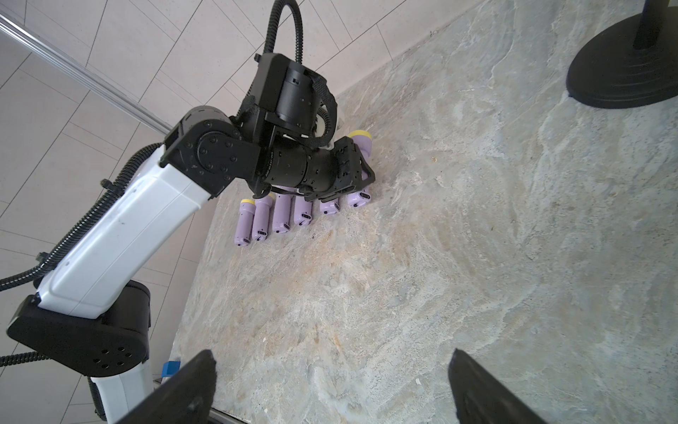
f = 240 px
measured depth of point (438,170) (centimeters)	38
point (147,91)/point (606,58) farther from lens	point (147,91)
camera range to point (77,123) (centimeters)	66
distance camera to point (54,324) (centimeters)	22
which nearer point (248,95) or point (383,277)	point (248,95)
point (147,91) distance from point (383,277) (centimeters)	85
